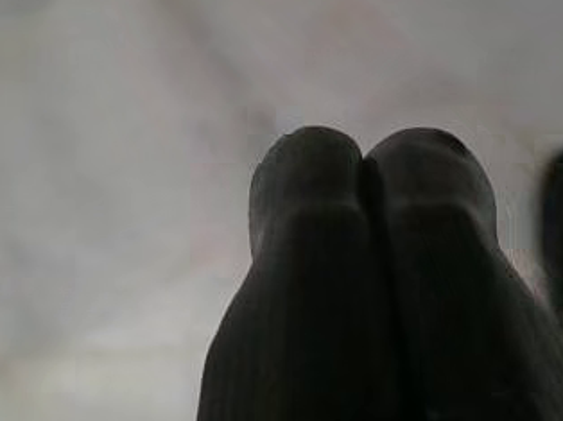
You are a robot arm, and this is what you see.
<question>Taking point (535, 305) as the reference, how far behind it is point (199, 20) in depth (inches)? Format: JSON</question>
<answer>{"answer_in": 21.9}</answer>
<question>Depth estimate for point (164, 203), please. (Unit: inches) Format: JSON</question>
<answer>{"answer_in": 26.1}</answer>
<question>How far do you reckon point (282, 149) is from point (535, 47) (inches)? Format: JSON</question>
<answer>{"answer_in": 21.4}</answer>
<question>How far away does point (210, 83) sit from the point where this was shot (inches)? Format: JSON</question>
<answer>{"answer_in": 25.0}</answer>
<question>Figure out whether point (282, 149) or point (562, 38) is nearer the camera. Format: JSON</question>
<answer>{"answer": "point (282, 149)"}</answer>
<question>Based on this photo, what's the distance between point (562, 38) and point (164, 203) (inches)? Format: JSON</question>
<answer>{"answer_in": 14.4}</answer>
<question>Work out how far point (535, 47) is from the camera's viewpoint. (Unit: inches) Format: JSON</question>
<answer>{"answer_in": 23.0}</answer>
